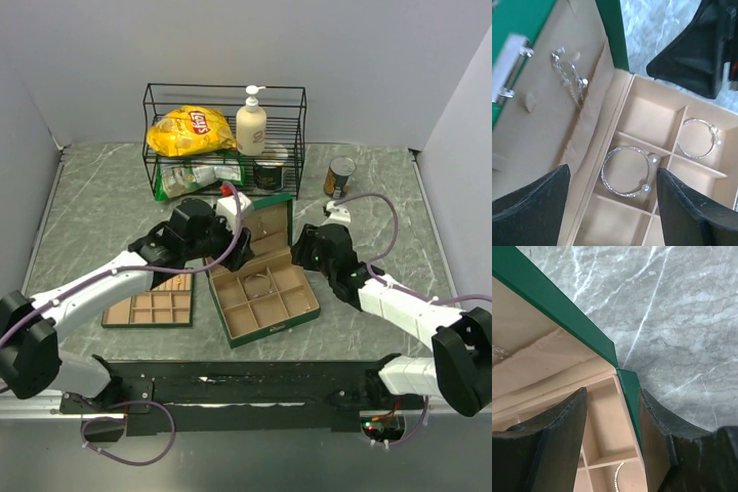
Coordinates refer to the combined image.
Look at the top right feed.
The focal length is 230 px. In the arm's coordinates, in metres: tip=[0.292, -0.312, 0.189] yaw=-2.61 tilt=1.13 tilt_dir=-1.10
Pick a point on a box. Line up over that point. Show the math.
Box: pixel (611, 238)
Spot straight below the gripper: (600, 187)
Gap right in the image ≈ 0.017 m
Gap up in the image ≈ -0.064 m
Image right, in the arm's axes = (cos(yaw), sin(yaw)) = (cos(-2.61), sin(-2.61)) = (-0.862, -0.507)
Image up, in the arm's axes = (-sin(yaw), cos(yaw)) = (0.507, -0.862)
Move = gap right * image right + gap up * image up = 0.017 * (-0.862, -0.507) + (-0.064) * (0.507, -0.862) = (-0.047, 0.047) m
New position = tip + move = (0.292, -0.312) + (-0.047, 0.047) = (0.245, -0.265) m
Distance to move = sqrt((-0.047)^2 + 0.047^2) = 0.066 m
Lined up before moving (within 0.02 m)? 0.066 >= 0.02, so no
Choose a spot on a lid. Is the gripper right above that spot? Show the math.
Lid: pixel (538, 118)
Spot straight below the gripper: (600, 187)
Gap right in the image ≈ -0.050 m
Gap up in the image ≈ 0.035 m
Image right, in the arm's axes = (cos(yaw), sin(yaw)) = (cos(-2.61), sin(-2.61)) = (-0.862, -0.507)
Image up, in the arm's axes = (-sin(yaw), cos(yaw)) = (0.507, -0.862)
Move = gap right * image right + gap up * image up = -0.050 * (-0.862, -0.507) + 0.035 * (0.507, -0.862) = (0.061, -0.005) m
New position = tip + move = (0.292, -0.312) + (0.061, -0.005) = (0.353, -0.317) m
Distance to move = sqrt(0.061^2 + (-0.005)^2) = 0.061 m
Lined up (within 0.02 m)? 0.061 >= 0.02, so no
